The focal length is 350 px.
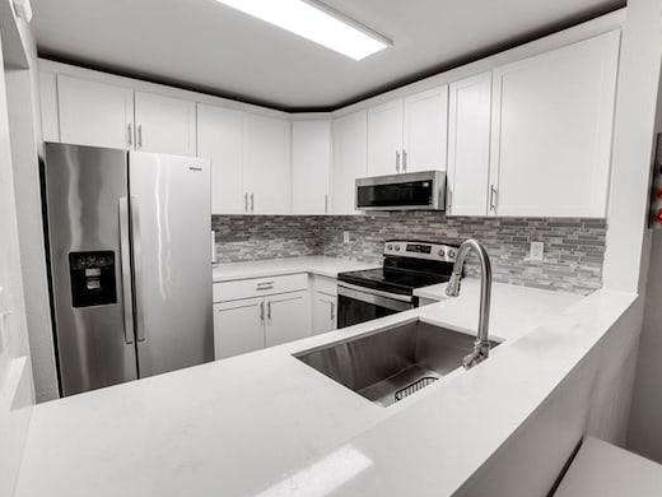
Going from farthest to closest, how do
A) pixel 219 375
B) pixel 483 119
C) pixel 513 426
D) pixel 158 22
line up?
1. pixel 483 119
2. pixel 158 22
3. pixel 219 375
4. pixel 513 426

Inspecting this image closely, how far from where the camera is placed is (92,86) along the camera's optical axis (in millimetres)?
2301

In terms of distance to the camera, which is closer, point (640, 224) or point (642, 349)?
point (640, 224)

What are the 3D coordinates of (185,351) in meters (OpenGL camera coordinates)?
(-0.92, -0.65, -2.21)

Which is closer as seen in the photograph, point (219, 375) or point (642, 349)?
point (219, 375)

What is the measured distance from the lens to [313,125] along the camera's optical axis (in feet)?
10.9

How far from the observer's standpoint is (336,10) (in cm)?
177

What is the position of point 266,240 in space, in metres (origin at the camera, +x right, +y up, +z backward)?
(-0.66, 0.08, -3.58)

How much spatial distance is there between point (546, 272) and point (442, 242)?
0.73 m

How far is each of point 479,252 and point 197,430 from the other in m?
0.92

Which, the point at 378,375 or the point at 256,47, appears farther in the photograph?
the point at 256,47

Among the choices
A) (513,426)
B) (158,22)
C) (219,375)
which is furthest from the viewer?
(158,22)

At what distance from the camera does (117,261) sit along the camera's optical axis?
1930 millimetres

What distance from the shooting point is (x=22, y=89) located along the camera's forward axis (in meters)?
1.52

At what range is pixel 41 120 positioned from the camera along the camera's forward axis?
6.99 ft

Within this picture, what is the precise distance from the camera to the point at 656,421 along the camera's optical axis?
1.91m

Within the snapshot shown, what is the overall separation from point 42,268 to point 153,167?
0.77m

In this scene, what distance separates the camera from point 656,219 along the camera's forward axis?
167 centimetres

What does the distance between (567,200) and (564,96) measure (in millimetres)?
553

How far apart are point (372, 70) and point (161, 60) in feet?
4.72

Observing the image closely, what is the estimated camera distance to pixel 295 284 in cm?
305

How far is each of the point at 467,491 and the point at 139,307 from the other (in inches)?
77.7

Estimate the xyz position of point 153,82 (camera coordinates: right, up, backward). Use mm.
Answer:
(-1346, 1255, -2657)
